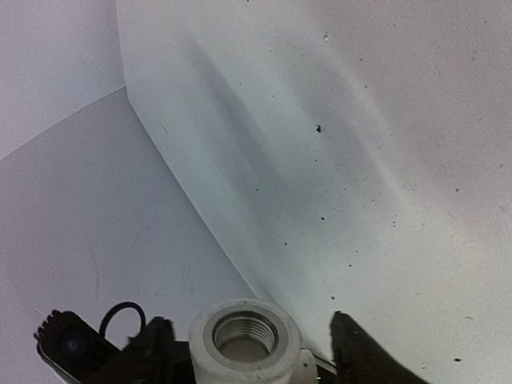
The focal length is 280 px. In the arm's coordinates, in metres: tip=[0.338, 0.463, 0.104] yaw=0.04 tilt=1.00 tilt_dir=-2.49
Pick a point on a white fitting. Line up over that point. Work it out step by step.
White fitting: at (244, 340)
Going straight down, the gripper lands at: (407, 189)
Error right in the image ≈ 0.000 m
Error up in the image ≈ -0.008 m
Image right, in the arm's axes = (cos(yaw), sin(yaw)) = (cos(0.04), sin(0.04)) = (0.999, 0.040)
Image up, in the arm's axes = (-sin(yaw), cos(yaw)) = (-0.040, 0.999)
Move = error right · image right + error up · image up = 0.000 · (0.999, 0.040) + (-0.008) · (-0.040, 0.999) = (0.000, -0.008) m
Target = tip + move = (0.338, 0.463) + (0.000, -0.008) = (0.338, 0.455) m
Length of the move = √(0.000² + (-0.008)²) = 0.008 m
Lined up before moving (within 0.02 m)? 0.008 < 0.02, so yes
